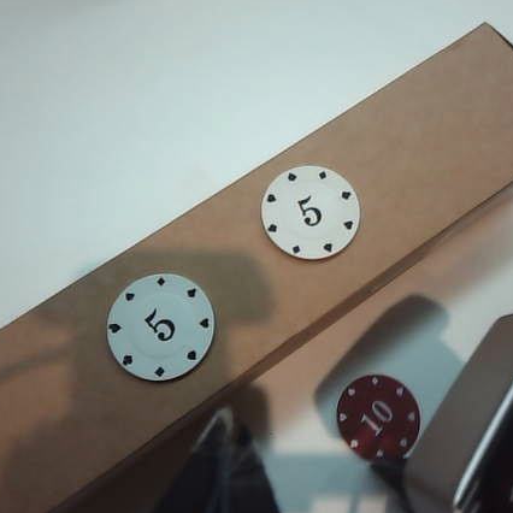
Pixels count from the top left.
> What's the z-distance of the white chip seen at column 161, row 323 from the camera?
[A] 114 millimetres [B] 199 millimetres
[B] 199 millimetres
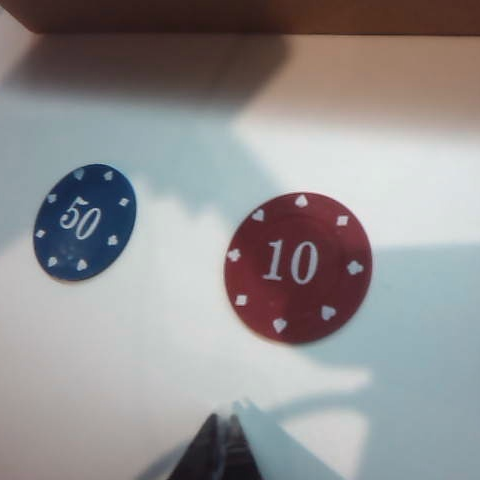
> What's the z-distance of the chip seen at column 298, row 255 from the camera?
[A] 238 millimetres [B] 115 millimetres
[B] 115 millimetres
